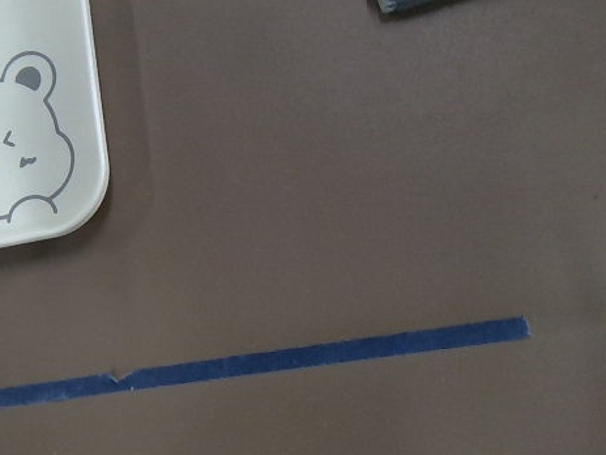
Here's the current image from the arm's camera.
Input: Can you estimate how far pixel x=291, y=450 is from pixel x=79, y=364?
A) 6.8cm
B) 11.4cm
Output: B) 11.4cm
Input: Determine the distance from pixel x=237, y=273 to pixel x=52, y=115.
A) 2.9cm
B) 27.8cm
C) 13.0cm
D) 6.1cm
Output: C) 13.0cm
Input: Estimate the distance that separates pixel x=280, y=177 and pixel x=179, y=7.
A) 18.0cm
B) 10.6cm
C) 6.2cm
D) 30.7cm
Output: B) 10.6cm
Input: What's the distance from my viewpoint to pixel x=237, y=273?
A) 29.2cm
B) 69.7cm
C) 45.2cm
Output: A) 29.2cm
